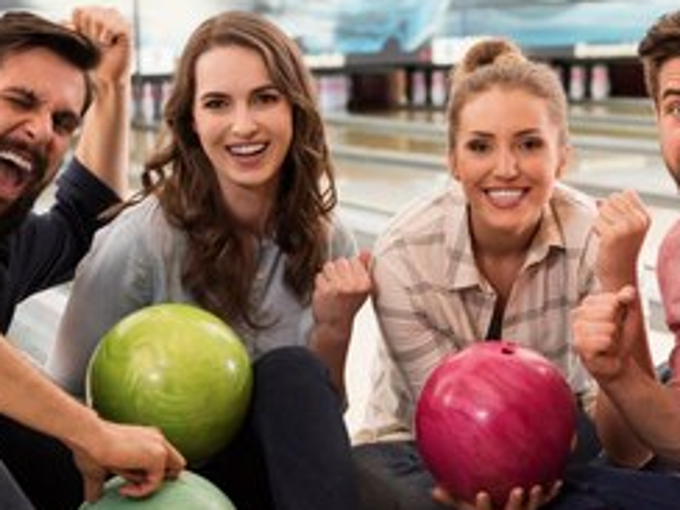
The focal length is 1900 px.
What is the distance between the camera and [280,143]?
2245 millimetres

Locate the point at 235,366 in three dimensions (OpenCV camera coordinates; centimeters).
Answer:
(-11, 12, 210)

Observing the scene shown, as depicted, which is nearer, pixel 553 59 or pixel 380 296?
pixel 380 296

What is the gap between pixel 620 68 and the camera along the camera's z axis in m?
12.9

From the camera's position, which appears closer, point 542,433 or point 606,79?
point 542,433

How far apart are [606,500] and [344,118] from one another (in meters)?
9.08

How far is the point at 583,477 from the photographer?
2155mm

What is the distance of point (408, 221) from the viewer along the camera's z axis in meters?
2.35

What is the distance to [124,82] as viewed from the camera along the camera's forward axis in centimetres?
233

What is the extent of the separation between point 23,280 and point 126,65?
399 mm

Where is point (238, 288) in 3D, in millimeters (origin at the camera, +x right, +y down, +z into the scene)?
(-120, 40, 2278)

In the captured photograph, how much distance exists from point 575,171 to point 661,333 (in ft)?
11.1

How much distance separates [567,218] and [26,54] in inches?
29.4

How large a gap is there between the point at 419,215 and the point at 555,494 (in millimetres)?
410

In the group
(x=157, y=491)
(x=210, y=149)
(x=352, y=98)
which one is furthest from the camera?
(x=352, y=98)

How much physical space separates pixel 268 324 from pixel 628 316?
0.50 meters

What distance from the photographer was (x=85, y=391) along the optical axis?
2363 millimetres

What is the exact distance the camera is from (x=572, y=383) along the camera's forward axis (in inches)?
93.4

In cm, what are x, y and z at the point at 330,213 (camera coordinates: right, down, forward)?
(-1, -5, 239)

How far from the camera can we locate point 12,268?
2048 mm

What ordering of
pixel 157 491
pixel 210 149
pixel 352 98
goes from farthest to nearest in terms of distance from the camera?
pixel 352 98 > pixel 210 149 > pixel 157 491

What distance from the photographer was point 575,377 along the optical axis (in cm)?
237

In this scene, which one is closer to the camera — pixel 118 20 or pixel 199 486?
pixel 199 486
